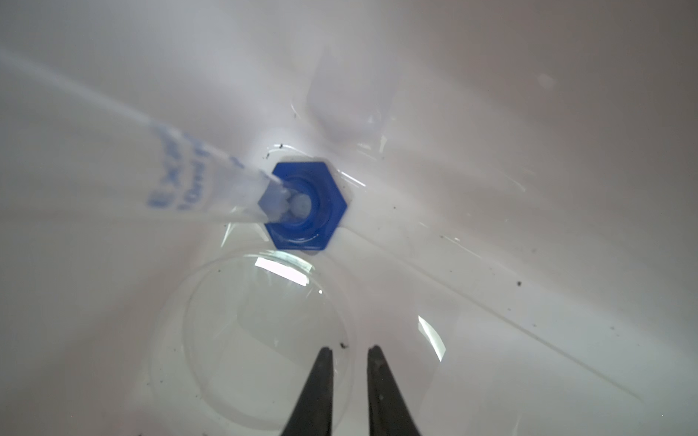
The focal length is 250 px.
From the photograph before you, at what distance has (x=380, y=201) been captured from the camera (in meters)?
0.120

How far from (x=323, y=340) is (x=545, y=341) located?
0.356 ft

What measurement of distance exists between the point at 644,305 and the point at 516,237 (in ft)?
0.221

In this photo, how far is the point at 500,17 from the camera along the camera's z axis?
0.367 ft

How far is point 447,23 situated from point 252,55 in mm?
91

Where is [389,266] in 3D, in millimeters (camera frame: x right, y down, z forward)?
(20, 22, 122)

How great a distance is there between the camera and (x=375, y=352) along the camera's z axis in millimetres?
88

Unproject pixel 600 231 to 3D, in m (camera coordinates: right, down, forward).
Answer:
(0.116, 0.006, 0.115)

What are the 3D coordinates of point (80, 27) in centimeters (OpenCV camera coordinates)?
(-13.6, -9.0, 12.6)

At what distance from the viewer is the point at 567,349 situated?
12.0cm

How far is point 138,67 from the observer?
0.125 m

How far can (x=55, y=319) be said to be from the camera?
0.438ft

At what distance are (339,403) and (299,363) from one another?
2.8 cm

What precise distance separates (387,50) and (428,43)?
0.019 meters

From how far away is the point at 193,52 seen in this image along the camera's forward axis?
0.122m

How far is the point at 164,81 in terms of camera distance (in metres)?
0.124

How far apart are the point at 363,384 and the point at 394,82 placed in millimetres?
139

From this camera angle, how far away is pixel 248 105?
0.121 m
